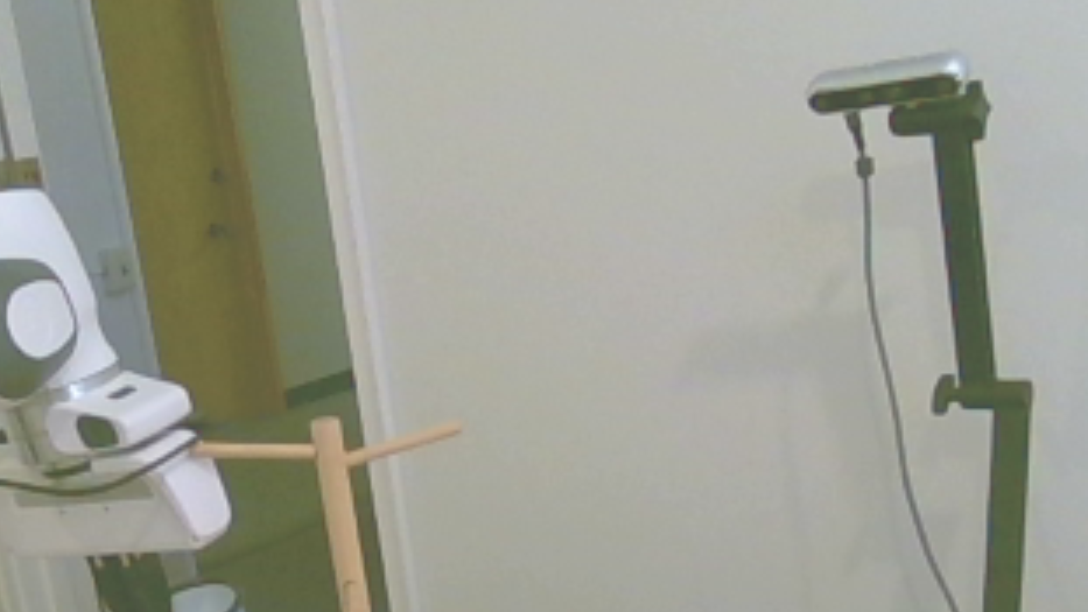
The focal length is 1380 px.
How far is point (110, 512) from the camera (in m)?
0.94
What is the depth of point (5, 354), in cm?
80.6
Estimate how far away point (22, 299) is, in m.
0.82
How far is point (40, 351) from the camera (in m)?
0.83
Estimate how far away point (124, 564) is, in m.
0.96
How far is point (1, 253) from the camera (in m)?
0.84
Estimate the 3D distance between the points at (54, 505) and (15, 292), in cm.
19.8
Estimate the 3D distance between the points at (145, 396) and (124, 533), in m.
0.10
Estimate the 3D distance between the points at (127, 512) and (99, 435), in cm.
6.4
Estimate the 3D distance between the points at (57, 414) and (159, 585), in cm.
15.1
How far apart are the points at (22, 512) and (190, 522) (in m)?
0.16
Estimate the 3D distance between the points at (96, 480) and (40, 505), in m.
0.06
